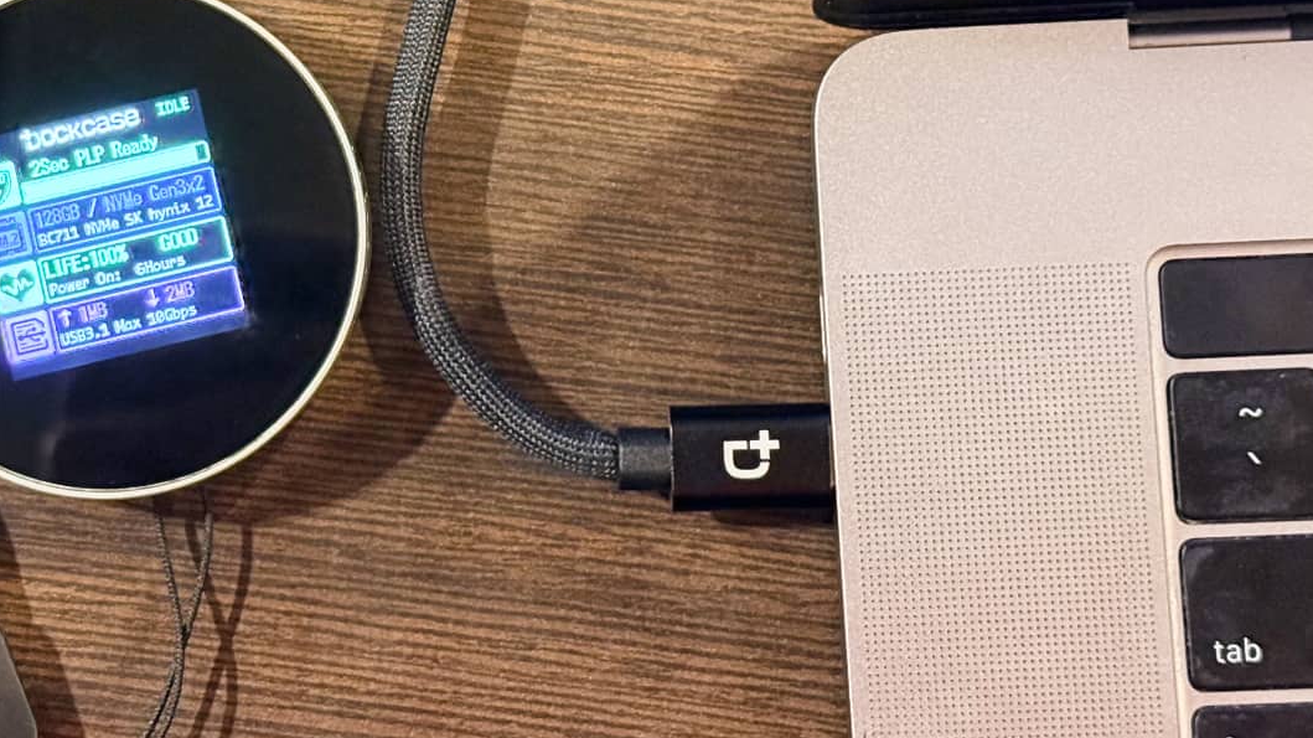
For my lab report, what is the width of the usb-c connector plugged into laptop at pixel (733, 458) in centimeters?
Around 1.2 cm, I'd say.
